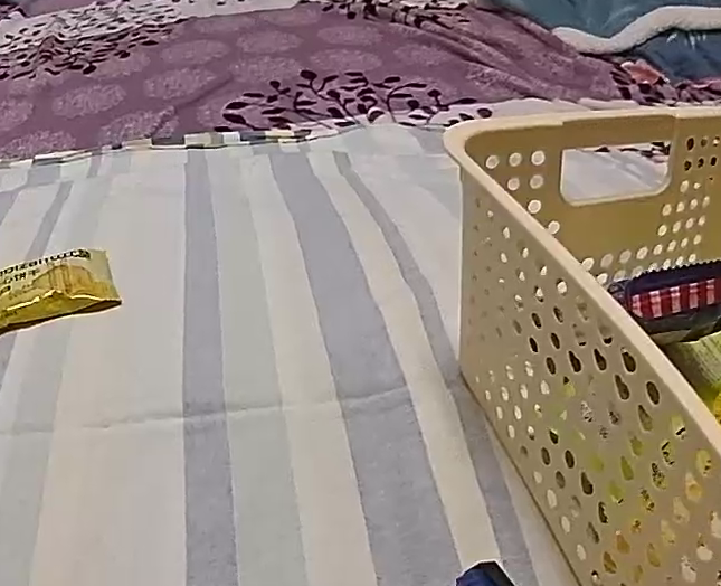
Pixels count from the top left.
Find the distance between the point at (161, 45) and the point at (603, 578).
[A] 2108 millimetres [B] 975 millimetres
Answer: B
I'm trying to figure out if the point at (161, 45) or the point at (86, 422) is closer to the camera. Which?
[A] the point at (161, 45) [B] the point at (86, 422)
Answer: B
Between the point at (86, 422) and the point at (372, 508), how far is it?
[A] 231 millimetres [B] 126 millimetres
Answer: B
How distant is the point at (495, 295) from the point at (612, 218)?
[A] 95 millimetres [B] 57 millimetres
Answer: A
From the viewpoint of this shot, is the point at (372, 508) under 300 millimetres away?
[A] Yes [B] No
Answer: A
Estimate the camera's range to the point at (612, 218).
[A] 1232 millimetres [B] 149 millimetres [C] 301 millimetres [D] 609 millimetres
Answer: C
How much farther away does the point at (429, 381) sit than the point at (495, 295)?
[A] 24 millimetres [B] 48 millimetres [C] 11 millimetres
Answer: B
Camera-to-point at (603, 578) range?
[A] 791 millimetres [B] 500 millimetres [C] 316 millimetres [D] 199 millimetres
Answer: D
